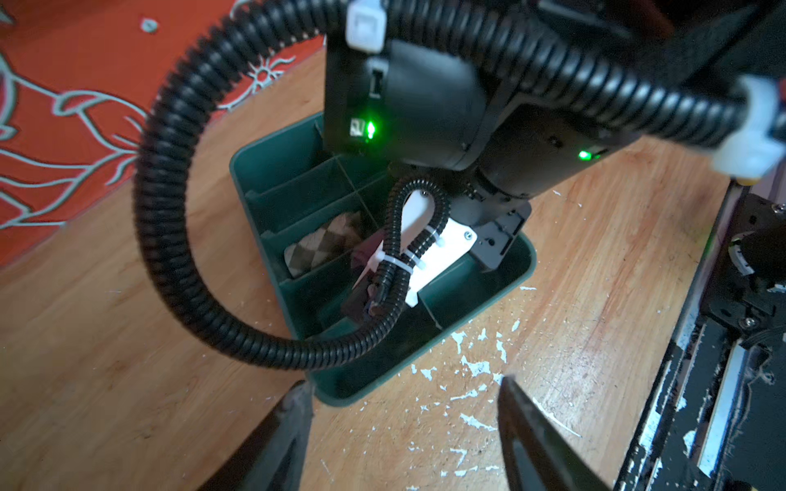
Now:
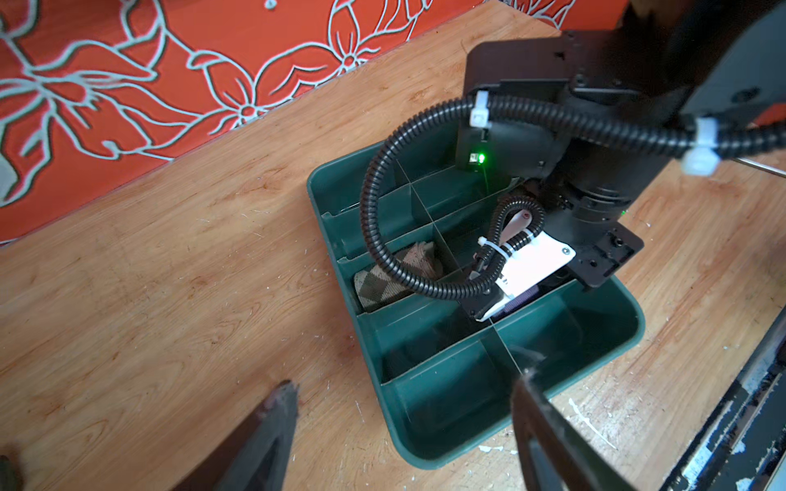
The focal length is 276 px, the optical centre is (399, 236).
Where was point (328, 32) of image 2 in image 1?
hidden
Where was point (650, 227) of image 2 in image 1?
[581, 207]
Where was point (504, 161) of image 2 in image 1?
moved
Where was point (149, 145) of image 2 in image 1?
[26, 213]
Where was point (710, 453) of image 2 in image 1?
[659, 416]
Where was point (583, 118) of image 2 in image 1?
moved
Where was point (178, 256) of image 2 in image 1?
[87, 342]
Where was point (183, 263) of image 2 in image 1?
[95, 349]
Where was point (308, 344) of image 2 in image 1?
[259, 409]
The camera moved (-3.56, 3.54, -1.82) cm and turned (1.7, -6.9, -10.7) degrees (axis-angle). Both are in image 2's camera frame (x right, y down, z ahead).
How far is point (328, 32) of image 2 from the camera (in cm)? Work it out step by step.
Match in image 1: hidden, so can't triangulate
Estimated depth ≈ 53.0 cm
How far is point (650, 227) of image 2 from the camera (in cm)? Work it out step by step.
Match in image 1: (581, 207)
Lens distortion: small
Corrected for the turn = (581, 207) rotated by (-1.7, 6.9, 10.7) degrees = (634, 254)
Disparity in y = 254 - 227 = 27 px
Pixels from centre = 254 - 236 = 18 px
Depth = (focal length × move down - pixels from centre × move ahead) / disparity = (276 × 3.54 - 18 × (-1.82)) / 27 = (977.04 - (-32.76)) / 27 = 1009.8 / 27 = 37.4 cm
